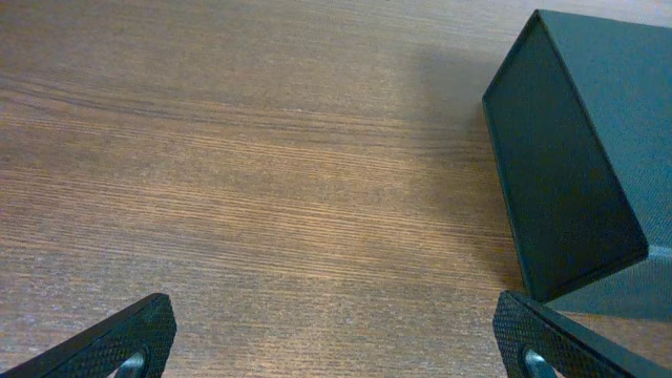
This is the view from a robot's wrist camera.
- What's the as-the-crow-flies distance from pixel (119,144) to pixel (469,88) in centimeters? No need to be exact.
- approx. 29 cm
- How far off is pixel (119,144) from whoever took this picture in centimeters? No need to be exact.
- approx. 24 cm
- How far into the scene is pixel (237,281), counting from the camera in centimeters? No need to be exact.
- approx. 20 cm
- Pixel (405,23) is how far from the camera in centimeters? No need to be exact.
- approx. 36 cm
